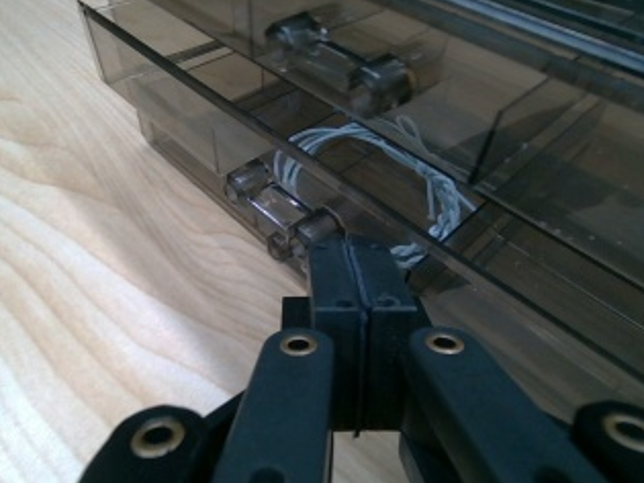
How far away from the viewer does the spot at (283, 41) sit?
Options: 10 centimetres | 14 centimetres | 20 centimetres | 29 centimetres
10 centimetres
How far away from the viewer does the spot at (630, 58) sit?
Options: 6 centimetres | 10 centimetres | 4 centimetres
6 centimetres
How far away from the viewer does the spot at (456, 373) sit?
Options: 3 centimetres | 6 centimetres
6 centimetres
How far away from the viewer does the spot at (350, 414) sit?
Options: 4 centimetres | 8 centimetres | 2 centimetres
8 centimetres
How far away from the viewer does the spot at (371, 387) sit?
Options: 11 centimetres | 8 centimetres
8 centimetres
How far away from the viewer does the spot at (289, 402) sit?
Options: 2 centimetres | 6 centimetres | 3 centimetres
6 centimetres
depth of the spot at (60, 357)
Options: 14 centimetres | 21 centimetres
14 centimetres
